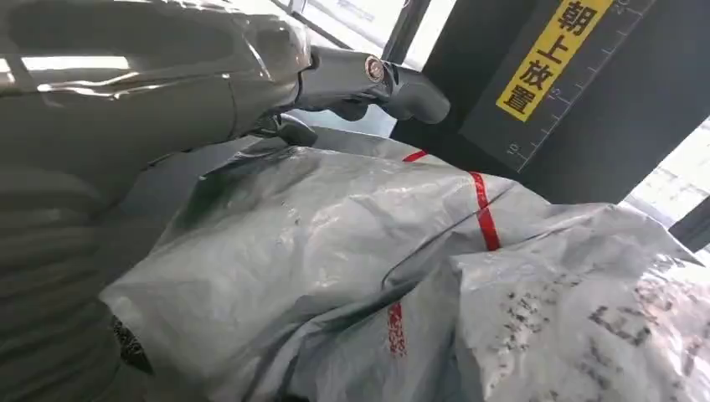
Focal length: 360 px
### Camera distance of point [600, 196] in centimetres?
About 19.7 cm

